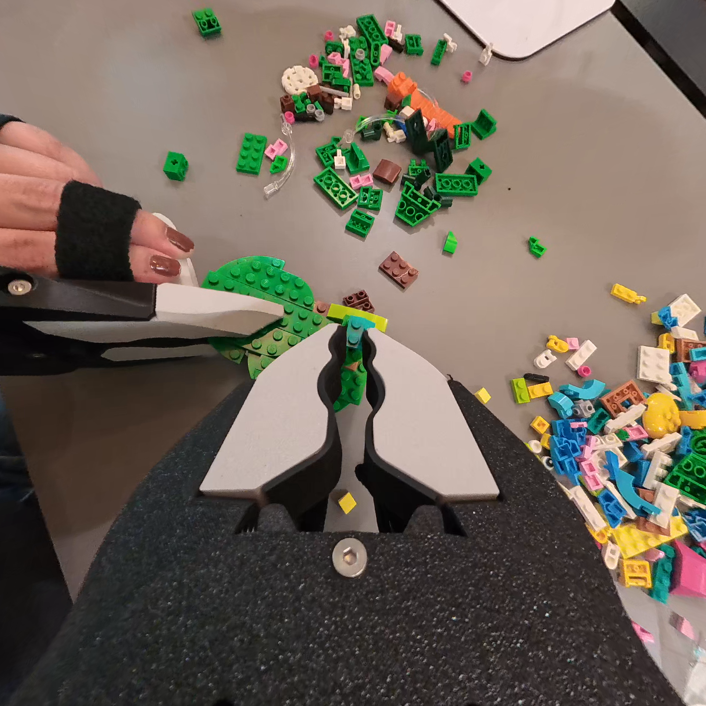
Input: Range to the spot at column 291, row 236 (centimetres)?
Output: 21.0 centimetres.
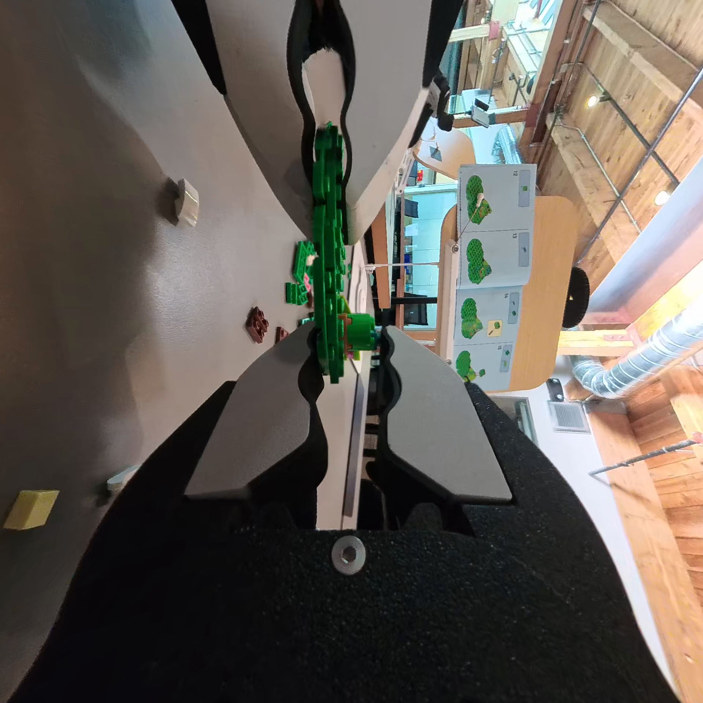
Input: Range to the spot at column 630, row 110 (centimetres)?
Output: 354.3 centimetres.
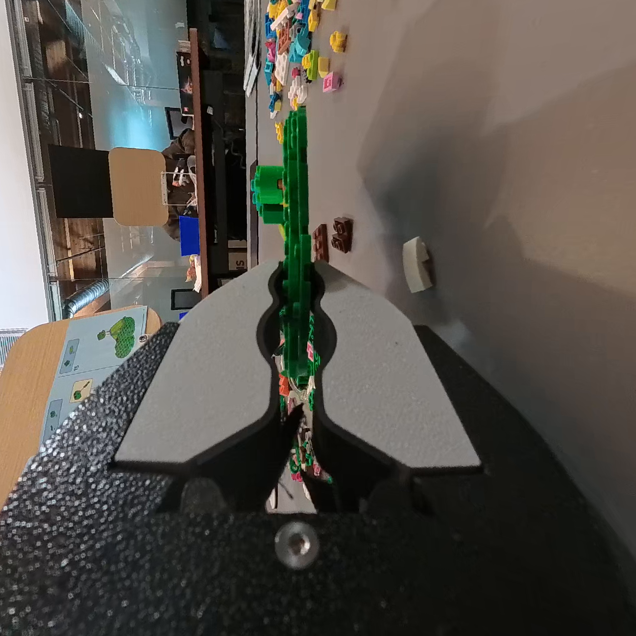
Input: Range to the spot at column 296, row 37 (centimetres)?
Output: 23.4 centimetres.
